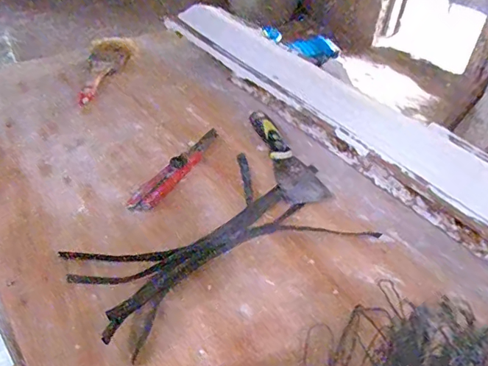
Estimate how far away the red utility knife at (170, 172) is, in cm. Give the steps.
Edges: (131, 210), (216, 130)
Actual size across the line of sight ≈ 15.1 cm
Apparent size = √((216 - 131)² + (210 - 130)²) = 117 px
Focal length ≈ 470 px
Depth = focal length · actual size / apparent size = 470 · 15.1 / 117 = 60.7 cm
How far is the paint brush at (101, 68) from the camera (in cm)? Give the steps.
Edges: (135, 42), (78, 102)
Actual size across the line of sight ≈ 13.9 cm
Apparent size = √((135 - 78)² + (102 - 42)²) = 83 px
Depth = focal length · actual size / apparent size = 470 · 13.9 / 83 = 78.7 cm
